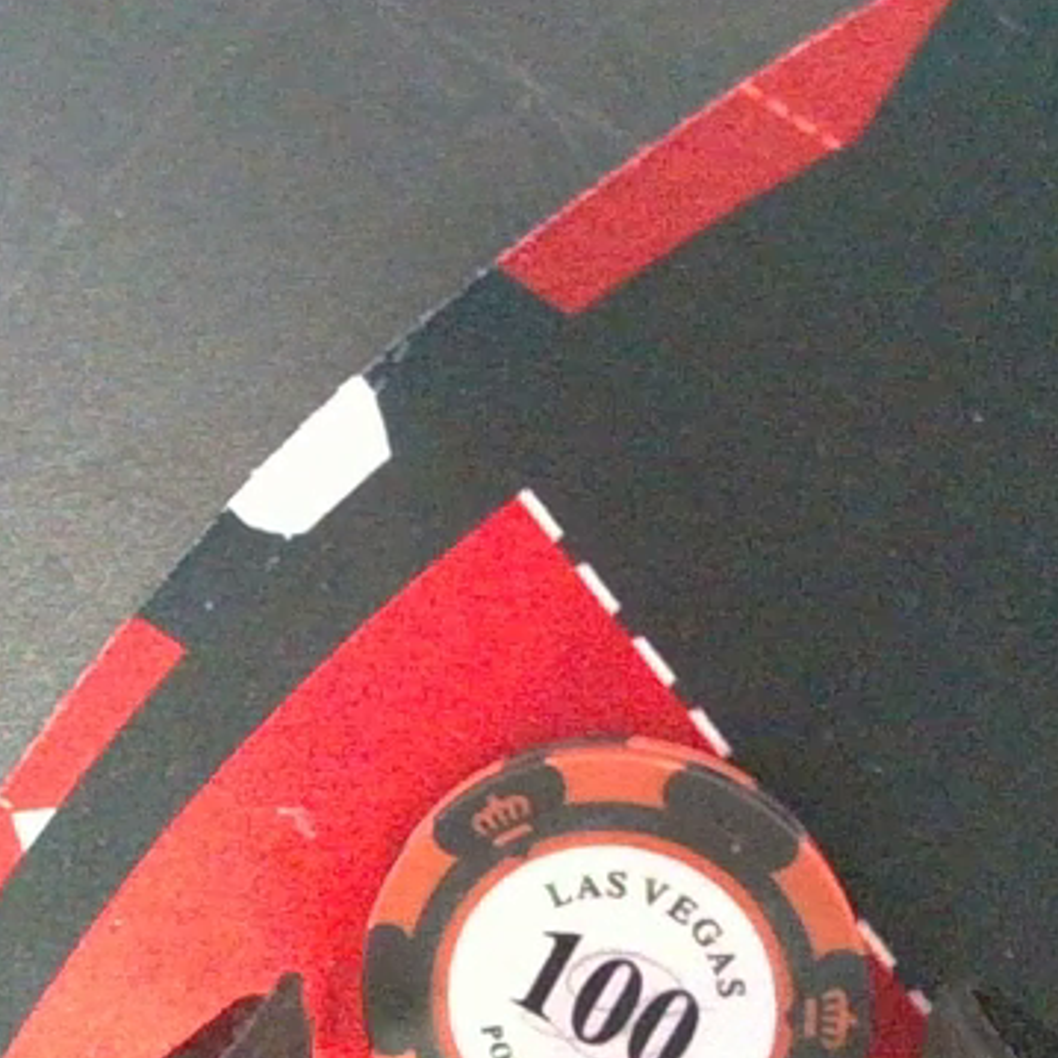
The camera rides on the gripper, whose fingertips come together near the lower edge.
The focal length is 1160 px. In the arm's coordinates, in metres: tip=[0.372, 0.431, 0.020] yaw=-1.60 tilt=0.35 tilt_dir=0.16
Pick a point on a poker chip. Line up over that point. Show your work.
Poker chip: at (620, 994)
Going straight down, the gripper lands at: (619, 1047)
Gap right in the picture ≈ 0.001 m
Gap up in the picture ≈ 0.007 m
Picture right, in the arm's axes = (cos(yaw), sin(yaw)) = (cos(-1.60), sin(-1.60)) = (-0.029, -1.000)
Picture up, in the arm's axes = (-sin(yaw), cos(yaw)) = (1.000, -0.029)
Move = gap right * picture right + gap up * picture up = 0.001 * (-0.029, -1.000) + 0.007 * (1.000, -0.029) = (0.007, -0.001) m
Goal = tip + move = (0.372, 0.431) + (0.007, -0.001) = (0.379, 0.430) m
Length of the move = sqrt(0.007^2 + (-0.001)^2) = 0.007 m
Lined up to begin with (within 0.02 m)? 0.007 < 0.02, so yes
